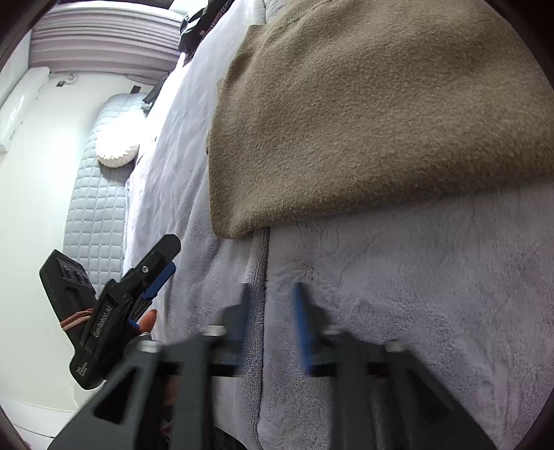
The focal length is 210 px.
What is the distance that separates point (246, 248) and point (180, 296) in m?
0.154

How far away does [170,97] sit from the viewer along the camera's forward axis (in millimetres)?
635

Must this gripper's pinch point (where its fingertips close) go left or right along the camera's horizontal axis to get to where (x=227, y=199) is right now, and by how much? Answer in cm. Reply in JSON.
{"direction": "left", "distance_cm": 3.9}

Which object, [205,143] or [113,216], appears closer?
[205,143]

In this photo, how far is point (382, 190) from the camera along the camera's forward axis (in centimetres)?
8.2

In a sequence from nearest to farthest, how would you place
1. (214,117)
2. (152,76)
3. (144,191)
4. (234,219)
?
(234,219)
(214,117)
(144,191)
(152,76)

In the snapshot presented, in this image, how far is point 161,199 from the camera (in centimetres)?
37.1

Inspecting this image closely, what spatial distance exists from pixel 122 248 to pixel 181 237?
3.277ft

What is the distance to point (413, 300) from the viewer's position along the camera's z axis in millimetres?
69

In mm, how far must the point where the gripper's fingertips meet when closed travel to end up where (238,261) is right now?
52

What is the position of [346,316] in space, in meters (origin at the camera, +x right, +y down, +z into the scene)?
(0.035, 0.038, 0.091)

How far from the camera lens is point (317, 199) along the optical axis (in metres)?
0.108

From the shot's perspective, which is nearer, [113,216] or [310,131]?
[310,131]

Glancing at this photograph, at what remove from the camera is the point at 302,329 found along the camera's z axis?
0.083m

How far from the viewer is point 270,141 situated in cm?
14.6

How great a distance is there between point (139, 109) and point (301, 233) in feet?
5.422

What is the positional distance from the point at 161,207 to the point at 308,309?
14.31 inches

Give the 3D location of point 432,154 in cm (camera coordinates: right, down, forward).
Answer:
(6.4, -3.3, 6.3)

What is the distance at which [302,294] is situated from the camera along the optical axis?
4.18 inches

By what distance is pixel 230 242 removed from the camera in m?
0.184

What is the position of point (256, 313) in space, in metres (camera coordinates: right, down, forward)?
(-0.011, 0.054, 0.142)

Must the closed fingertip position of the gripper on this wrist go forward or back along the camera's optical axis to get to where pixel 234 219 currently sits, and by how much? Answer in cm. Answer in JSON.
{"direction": "forward", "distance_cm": 4.1}

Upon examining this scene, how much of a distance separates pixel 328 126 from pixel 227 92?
0.516 ft

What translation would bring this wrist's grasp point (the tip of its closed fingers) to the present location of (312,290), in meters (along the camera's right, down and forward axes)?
(0.021, -0.008, -0.021)

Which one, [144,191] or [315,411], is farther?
[144,191]

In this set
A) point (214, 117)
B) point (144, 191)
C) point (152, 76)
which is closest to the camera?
point (214, 117)

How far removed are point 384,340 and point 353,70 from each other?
0.487 ft
